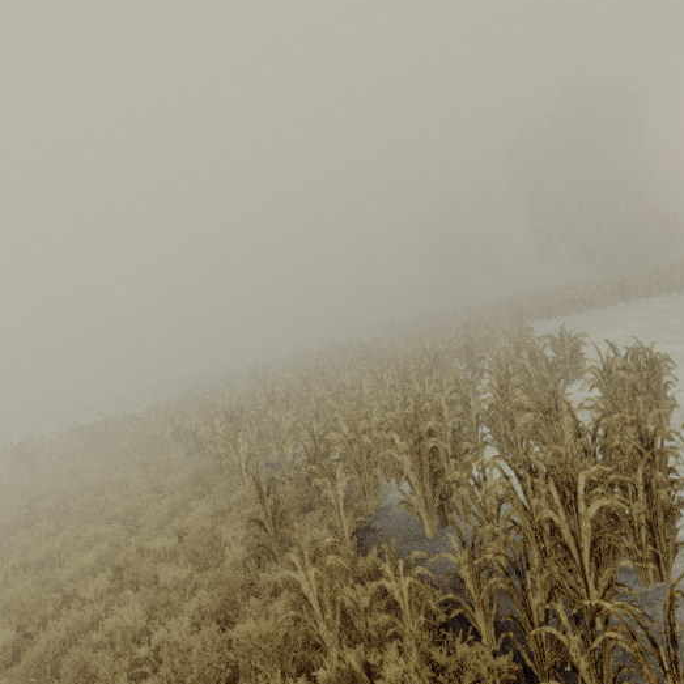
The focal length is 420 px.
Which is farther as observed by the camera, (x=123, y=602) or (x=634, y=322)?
(x=634, y=322)

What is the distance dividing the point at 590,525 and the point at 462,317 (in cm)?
3133

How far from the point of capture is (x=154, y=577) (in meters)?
7.46

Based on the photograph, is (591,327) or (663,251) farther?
(663,251)

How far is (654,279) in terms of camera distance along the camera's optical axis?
26.5m

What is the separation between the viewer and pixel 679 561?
17.1 ft

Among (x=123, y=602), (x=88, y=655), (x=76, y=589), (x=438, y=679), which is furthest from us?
(x=76, y=589)

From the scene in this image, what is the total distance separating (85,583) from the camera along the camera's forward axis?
291 inches

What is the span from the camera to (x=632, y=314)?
23.1 metres

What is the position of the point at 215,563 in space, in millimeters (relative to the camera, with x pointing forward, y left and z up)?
(7159, 2177, -3751)

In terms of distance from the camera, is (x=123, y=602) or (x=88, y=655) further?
(x=123, y=602)

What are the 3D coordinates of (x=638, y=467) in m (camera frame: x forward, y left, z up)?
(4.80, -3.24, -1.37)

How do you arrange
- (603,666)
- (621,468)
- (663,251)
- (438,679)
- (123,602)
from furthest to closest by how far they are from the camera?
1. (663,251)
2. (123,602)
3. (621,468)
4. (438,679)
5. (603,666)

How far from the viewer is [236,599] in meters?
5.79

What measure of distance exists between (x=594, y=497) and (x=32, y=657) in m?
7.19

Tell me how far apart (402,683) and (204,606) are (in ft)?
10.5

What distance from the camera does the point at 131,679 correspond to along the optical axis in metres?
5.23

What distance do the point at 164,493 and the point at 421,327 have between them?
27.8m

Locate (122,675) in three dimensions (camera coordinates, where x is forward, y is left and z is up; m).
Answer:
(4.80, 2.52, -3.80)

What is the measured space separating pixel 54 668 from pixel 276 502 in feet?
11.6

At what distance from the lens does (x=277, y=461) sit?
12.9 metres
